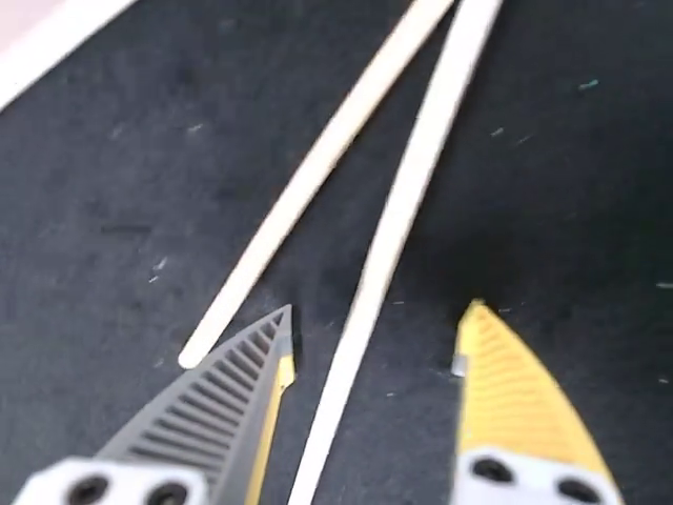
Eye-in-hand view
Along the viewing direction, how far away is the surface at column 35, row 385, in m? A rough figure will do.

0.15 m

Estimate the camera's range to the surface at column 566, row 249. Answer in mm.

113 mm

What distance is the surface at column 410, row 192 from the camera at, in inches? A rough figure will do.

5 in

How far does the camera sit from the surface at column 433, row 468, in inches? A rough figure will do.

5 in

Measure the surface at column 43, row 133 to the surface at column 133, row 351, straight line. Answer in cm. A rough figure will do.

7 cm

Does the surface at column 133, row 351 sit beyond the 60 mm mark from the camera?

yes

